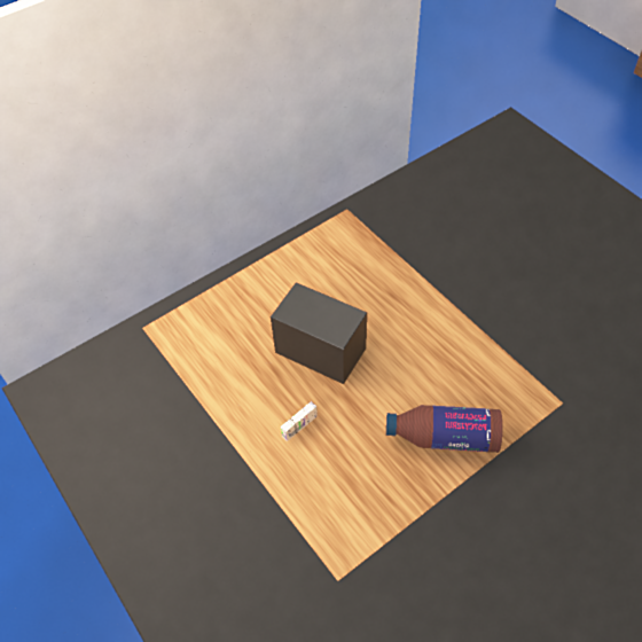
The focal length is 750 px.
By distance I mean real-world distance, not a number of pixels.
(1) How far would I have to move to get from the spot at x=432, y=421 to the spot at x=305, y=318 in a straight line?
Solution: 8.7 in
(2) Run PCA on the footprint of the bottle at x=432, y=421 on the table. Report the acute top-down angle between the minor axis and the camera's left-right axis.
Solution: 83°
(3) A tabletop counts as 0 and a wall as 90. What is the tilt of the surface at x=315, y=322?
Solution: 0°
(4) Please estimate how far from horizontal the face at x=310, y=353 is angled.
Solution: 90°
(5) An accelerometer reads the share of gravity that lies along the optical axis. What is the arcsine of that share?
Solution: 54°
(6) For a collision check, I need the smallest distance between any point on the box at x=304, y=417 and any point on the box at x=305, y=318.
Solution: 2.3 in
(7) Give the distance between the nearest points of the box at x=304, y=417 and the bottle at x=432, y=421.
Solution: 3.7 in
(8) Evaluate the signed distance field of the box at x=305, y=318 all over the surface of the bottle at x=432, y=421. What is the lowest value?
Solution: 3.4 in
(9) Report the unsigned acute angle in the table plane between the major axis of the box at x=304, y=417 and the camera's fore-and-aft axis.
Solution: 49°
